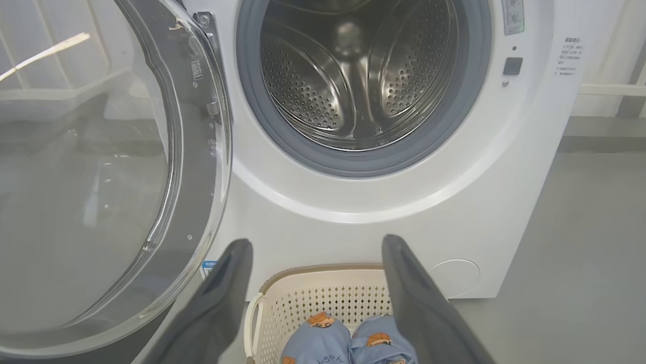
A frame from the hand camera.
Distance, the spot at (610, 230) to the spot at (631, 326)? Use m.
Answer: 0.321
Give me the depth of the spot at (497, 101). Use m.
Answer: 0.456
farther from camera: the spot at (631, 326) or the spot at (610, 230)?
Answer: spot at (610, 230)
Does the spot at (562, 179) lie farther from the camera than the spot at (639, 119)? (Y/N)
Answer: N
